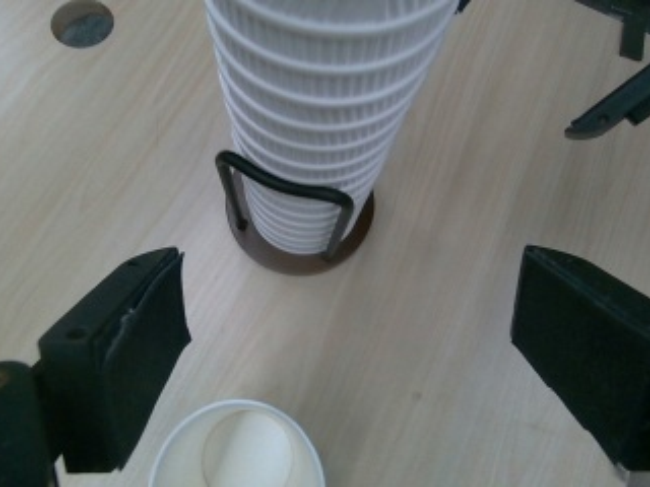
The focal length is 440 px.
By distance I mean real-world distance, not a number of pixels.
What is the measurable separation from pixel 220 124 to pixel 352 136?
0.681ft

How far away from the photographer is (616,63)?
410 mm

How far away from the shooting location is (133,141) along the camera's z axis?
328 millimetres

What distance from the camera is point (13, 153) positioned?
0.315 m

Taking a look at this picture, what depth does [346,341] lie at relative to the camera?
30.5 centimetres

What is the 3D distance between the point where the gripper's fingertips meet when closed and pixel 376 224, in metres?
0.224

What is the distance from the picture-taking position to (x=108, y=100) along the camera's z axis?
1.101 feet

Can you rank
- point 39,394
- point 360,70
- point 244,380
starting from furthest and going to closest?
point 244,380 > point 360,70 > point 39,394

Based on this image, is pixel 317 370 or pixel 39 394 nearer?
pixel 39 394

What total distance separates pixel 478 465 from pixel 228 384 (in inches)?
6.81

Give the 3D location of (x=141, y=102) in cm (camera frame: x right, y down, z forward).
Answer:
(-14.5, -11.1, 33.8)

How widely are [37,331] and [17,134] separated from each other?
0.152 m

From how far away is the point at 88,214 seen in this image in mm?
309

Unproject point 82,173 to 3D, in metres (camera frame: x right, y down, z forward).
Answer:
(-0.180, -0.052, 0.317)

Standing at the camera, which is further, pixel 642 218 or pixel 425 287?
pixel 642 218

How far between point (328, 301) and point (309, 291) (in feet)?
0.048

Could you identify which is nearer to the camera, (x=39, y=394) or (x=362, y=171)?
(x=39, y=394)

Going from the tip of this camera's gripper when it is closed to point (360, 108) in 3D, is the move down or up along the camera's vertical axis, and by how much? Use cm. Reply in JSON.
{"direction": "up", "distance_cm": 5.1}

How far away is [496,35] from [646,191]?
0.607 ft

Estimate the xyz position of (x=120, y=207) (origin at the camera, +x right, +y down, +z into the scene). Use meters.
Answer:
(-0.149, -0.026, 0.313)

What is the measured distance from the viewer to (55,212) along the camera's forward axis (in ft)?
1.005

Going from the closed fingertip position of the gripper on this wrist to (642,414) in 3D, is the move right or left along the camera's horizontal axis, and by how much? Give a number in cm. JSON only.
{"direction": "right", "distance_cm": 4.0}

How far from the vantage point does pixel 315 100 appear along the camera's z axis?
0.464 feet

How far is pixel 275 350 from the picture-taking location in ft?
0.977

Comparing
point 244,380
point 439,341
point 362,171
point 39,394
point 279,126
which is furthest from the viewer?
point 439,341

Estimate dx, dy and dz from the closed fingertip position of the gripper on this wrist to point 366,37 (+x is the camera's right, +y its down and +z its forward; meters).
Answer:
(0.006, -0.062, 0.006)

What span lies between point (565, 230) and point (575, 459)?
16.5 cm
